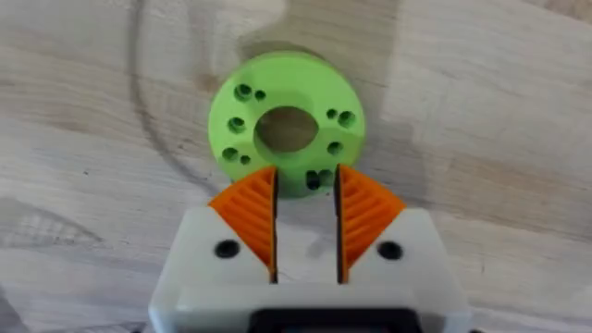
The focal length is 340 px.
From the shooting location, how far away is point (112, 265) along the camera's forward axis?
262 mm

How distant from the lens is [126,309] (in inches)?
11.30

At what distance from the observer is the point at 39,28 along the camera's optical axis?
0.585 ft

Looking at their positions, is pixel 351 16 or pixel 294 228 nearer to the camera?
pixel 351 16

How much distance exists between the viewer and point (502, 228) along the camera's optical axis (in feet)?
0.839

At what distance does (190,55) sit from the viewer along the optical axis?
0.188 meters

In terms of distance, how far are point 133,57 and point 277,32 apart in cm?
8.1

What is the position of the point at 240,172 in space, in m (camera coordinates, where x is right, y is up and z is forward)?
(-0.037, -0.007, 0.206)

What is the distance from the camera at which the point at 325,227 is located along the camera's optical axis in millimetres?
250

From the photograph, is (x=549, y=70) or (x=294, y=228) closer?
(x=549, y=70)

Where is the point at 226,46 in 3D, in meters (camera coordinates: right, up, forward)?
(-0.041, 0.063, 0.186)

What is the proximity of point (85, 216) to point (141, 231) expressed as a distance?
0.038 metres

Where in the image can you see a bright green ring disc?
(284, 125)

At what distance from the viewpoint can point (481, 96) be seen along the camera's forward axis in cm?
20.5

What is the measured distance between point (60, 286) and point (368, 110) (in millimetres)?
276

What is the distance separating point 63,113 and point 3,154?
5.4cm

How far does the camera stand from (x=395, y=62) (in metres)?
0.193

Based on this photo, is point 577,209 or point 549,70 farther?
point 577,209
